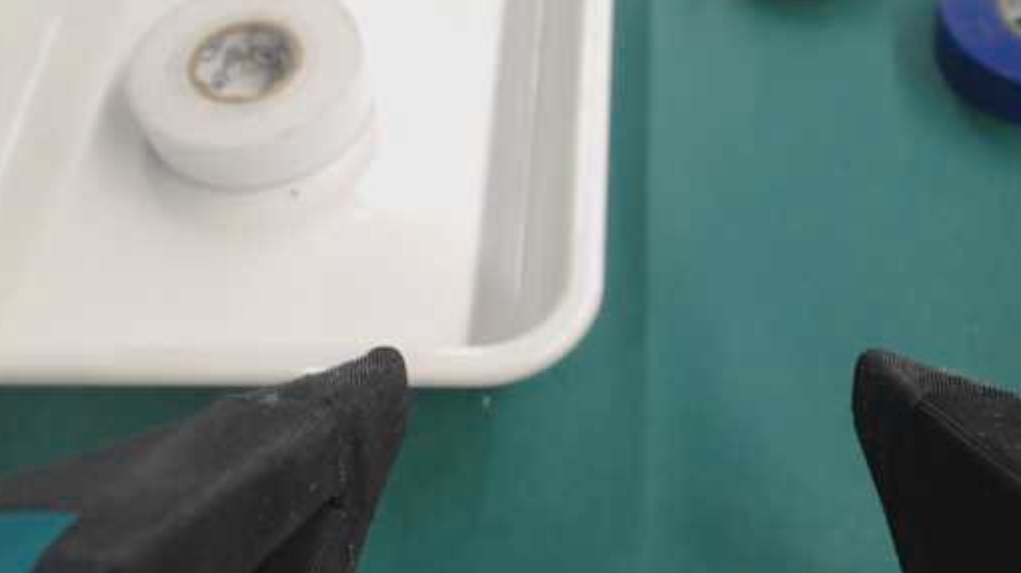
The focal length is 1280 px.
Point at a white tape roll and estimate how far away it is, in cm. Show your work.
Position in the image: (251, 95)
Edges: (140, 123), (361, 49)
Span in the image = √((361 - 140)² + (123 - 49)²) = 233 px
True span ≈ 7.3 cm
Distance = focal length × true span / span in the image = 1280 × 7.3 / 233 = 40.1 cm
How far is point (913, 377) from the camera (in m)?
0.15
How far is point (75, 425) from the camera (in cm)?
36.8
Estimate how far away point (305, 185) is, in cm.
41.4
